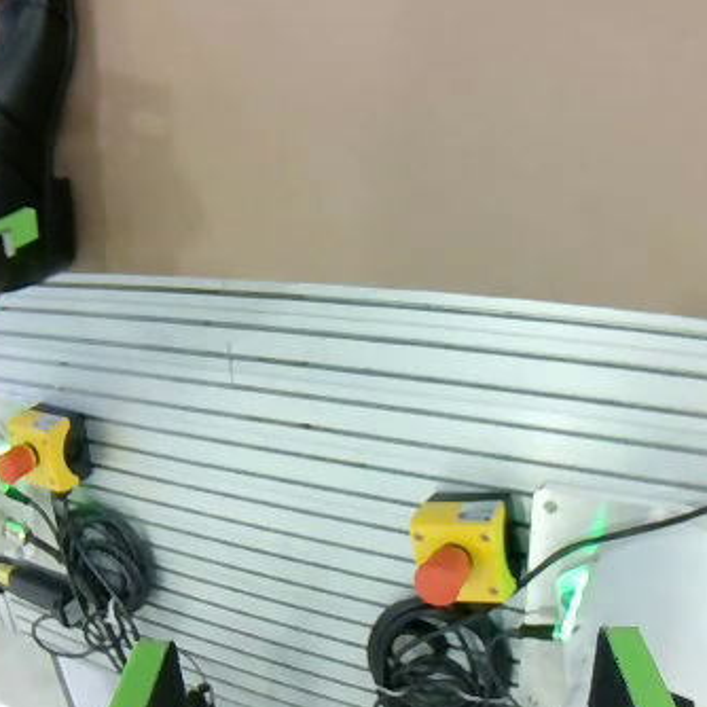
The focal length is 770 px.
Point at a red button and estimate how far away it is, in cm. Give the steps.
Location: (445, 574)
Opposite edges: (427, 602), (458, 547)
Size in pixels = √((458 - 427)² + (602 - 547)²) = 63 px
True size ≈ 5.0 cm
Distance from the camera = focal length · true size / size in pixels = 770 · 5.0 / 63 = 61.1 cm
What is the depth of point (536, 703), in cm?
68.0
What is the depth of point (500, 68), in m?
0.37
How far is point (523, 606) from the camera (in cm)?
64.9
